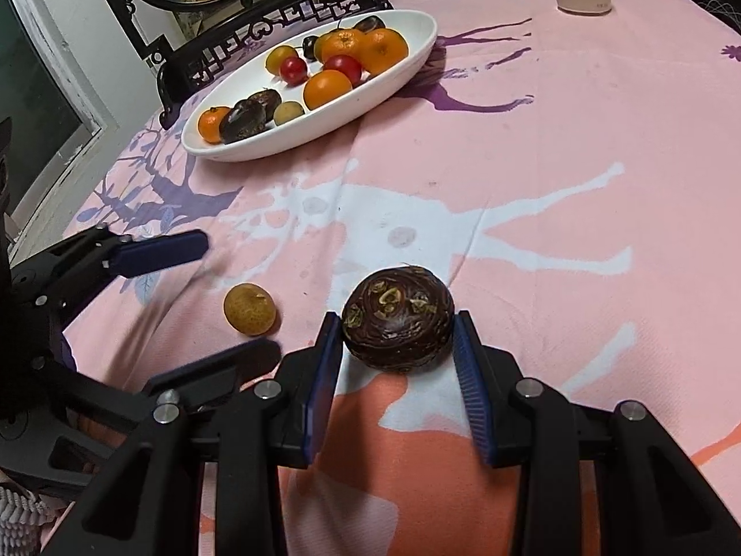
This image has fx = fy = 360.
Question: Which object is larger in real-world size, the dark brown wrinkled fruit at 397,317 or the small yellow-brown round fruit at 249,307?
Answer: The dark brown wrinkled fruit.

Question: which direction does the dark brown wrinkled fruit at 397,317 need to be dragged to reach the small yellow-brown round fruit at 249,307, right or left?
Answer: Left.

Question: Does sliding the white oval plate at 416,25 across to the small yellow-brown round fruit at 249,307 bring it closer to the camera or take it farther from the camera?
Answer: Closer.

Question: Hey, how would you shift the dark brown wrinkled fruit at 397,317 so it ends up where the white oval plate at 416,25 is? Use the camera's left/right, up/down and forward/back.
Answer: Right 1.6 cm, up 22.5 cm, forward 18.6 cm.

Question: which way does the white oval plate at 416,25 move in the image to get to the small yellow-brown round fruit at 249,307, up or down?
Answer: Down.

